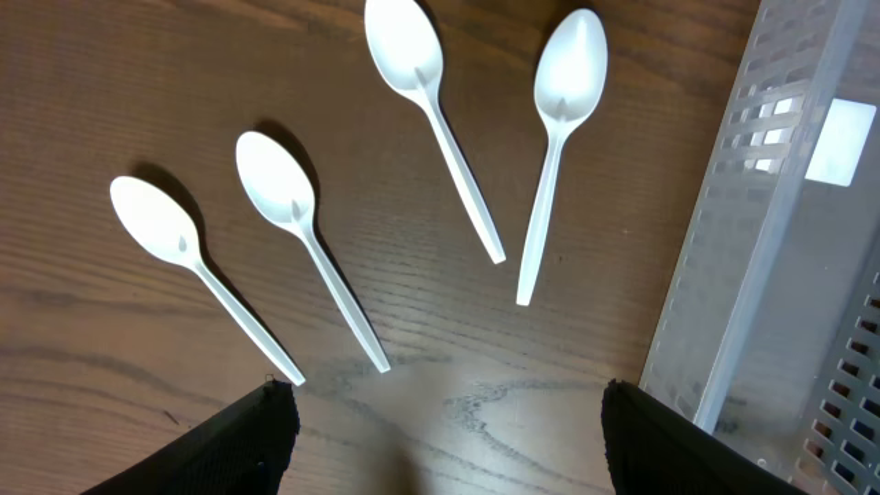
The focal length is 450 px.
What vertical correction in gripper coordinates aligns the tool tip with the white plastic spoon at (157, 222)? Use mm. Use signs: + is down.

33

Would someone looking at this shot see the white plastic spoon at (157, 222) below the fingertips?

no

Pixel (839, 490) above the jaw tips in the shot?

no

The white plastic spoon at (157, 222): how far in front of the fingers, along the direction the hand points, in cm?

18.1

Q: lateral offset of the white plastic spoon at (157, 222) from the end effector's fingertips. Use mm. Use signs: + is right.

-176

